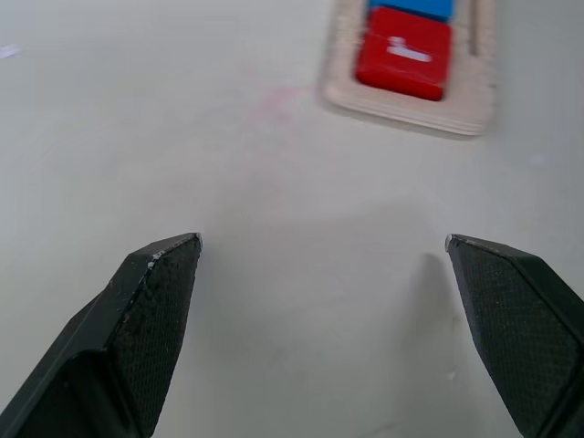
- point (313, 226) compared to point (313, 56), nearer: Point (313, 226)
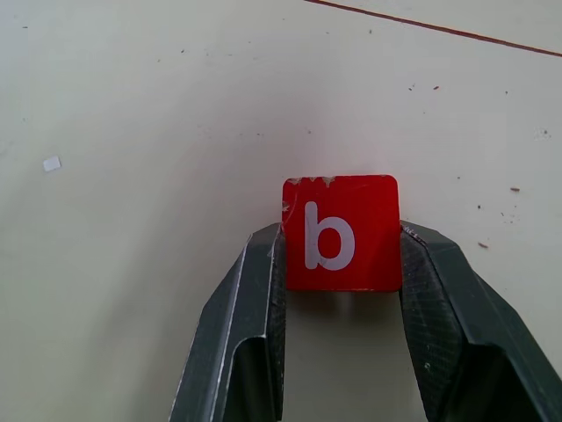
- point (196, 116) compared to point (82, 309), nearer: Point (82, 309)
